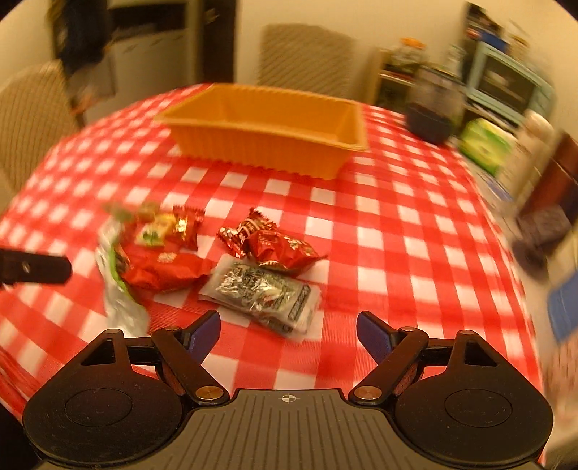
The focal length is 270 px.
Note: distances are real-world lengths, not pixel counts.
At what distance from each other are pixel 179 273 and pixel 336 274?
0.434ft

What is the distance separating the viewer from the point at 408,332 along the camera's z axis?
0.092 metres

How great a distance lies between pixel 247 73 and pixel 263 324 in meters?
1.525

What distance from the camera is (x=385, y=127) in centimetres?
50.9

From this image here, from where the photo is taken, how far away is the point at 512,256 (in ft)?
0.926

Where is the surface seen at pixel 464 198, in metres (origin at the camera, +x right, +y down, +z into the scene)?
(0.274, -0.080, 0.350)

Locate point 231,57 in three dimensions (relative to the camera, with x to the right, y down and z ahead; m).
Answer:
(-0.668, -2.215, 2.489)

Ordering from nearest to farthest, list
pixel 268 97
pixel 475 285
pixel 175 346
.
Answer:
pixel 175 346 → pixel 475 285 → pixel 268 97

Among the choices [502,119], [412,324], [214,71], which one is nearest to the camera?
[412,324]

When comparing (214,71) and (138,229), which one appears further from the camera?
(214,71)

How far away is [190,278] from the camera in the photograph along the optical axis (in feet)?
0.624

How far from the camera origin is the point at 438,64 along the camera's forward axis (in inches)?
38.96

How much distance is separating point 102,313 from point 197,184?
0.623 ft

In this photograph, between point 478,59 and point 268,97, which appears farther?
point 478,59

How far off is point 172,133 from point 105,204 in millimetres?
126

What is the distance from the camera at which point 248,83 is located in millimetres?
1323

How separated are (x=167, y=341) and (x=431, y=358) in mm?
92

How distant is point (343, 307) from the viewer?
0.703 feet

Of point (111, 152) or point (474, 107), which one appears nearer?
point (111, 152)

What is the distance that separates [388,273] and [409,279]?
0.023 meters

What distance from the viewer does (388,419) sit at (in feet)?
0.155

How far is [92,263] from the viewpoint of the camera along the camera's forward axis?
21.4 cm

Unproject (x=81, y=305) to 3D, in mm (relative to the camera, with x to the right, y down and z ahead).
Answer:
(-183, 49, 183)
